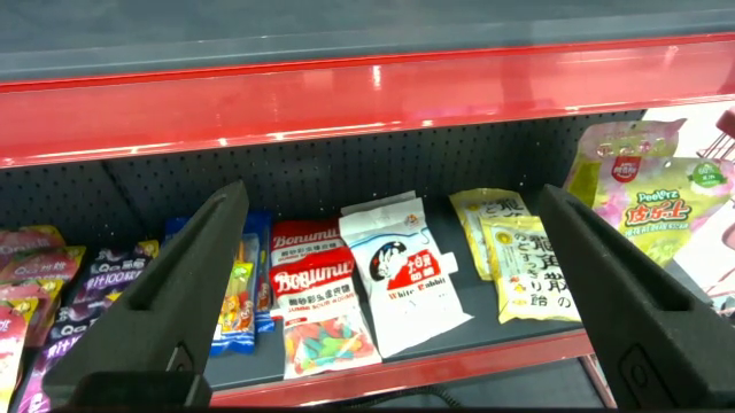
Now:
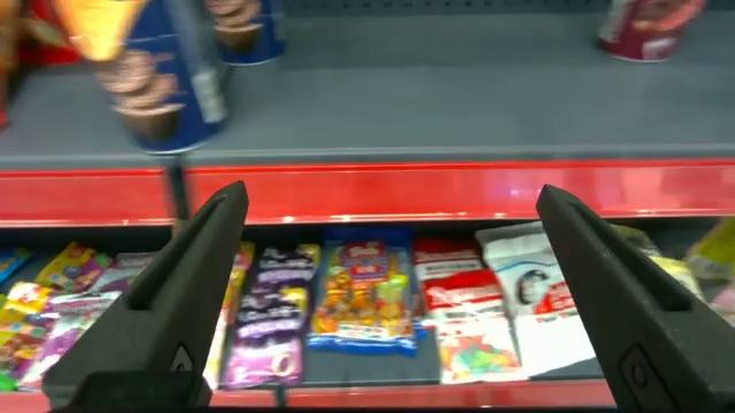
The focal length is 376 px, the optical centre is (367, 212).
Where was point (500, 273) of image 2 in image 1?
[354, 249]
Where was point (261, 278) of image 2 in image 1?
[88, 285]
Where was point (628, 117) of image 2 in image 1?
[326, 19]
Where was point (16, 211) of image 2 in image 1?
out of view
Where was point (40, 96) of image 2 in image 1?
out of view
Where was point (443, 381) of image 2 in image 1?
[287, 376]
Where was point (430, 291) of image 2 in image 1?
[276, 278]
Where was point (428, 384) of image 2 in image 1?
[271, 382]
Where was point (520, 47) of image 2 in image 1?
out of view
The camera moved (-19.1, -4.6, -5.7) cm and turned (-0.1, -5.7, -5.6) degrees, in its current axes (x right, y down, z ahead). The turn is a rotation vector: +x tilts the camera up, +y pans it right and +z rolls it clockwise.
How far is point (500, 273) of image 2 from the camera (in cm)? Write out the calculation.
Same point in image 1: (354, 249)
Lens distortion: small
Without the rotation = (354, 249) rotated by (0.1, 5.7, 5.6) degrees = (388, 249)
Disparity in x = 388 - 500 = -112 px
Pixels from centre = 388 - 367 = 21 px
Depth = (focal length * move right - pixels from centre * move ahead) / disparity = (376 * (-19.1) - 21 * (-5.7)) / (-112) = (-7181.6 - (-119.7)) / (-112) = -7061.9 / (-112) = 63.1 cm
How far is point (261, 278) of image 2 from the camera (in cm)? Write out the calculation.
Same point in image 1: (88, 285)
Lens distortion: small
Without the rotation = (88, 285) rotated by (0.1, 5.7, 5.6) degrees = (137, 256)
Disparity in x = 137 - 261 = -124 px
Pixels from centre = 137 - 367 = -230 px
Depth = (focal length * move right - pixels from centre * move ahead) / disparity = (376 * (-19.1) - (-230) * (-5.7)) / (-124) = (-7181.6 - 1311) / (-124) = -8492.6 / (-124) = 68.5 cm
